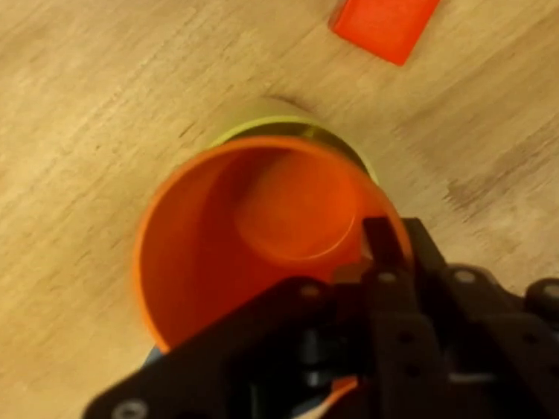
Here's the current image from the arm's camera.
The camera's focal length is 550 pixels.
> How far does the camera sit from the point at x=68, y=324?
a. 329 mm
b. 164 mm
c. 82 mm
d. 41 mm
a.
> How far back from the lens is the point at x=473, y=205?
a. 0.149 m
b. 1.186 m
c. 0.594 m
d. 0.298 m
d.
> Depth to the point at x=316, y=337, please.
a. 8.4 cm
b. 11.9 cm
b.
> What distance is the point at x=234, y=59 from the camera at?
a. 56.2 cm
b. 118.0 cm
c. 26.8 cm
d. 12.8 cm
c.
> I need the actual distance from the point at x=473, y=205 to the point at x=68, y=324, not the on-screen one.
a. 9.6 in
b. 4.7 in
a.
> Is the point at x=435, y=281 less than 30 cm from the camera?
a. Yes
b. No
a.
